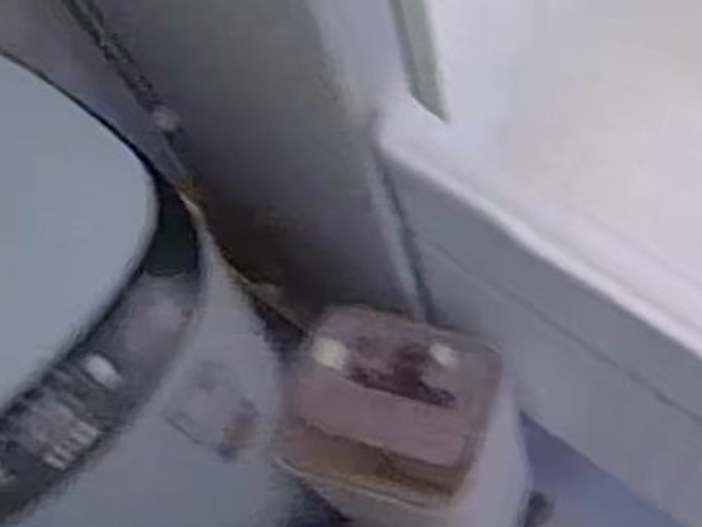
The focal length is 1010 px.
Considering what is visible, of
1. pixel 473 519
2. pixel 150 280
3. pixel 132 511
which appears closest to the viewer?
pixel 150 280

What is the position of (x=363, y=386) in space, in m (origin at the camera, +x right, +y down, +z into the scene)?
(0.015, 0.126, 1.033)

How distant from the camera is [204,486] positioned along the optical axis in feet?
3.115

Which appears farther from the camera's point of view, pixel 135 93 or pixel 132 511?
pixel 135 93

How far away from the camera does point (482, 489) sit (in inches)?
44.16

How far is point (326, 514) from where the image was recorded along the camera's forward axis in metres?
1.064

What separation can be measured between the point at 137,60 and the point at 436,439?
18.62 inches

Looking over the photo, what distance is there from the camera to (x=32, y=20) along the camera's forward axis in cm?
99.3

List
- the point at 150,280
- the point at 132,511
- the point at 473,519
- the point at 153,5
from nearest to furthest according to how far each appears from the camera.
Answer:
1. the point at 150,280
2. the point at 132,511
3. the point at 153,5
4. the point at 473,519

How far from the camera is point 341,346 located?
3.369 feet

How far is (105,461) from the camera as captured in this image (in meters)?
0.822

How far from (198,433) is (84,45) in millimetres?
385

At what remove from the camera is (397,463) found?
1.044 meters

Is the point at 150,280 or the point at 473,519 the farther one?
the point at 473,519

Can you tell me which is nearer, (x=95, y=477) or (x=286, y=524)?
(x=95, y=477)

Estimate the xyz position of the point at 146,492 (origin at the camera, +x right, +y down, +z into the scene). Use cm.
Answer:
(-17.0, 19.7, 89.6)

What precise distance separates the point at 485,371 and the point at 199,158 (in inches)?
14.49

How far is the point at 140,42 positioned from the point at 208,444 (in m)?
0.392

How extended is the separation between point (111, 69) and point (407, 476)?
496mm

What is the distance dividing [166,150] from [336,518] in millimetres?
421

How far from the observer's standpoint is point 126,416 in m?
0.810

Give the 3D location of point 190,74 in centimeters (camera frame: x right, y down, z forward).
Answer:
(-15.2, -18.3, 104.8)

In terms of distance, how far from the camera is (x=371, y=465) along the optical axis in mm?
1042
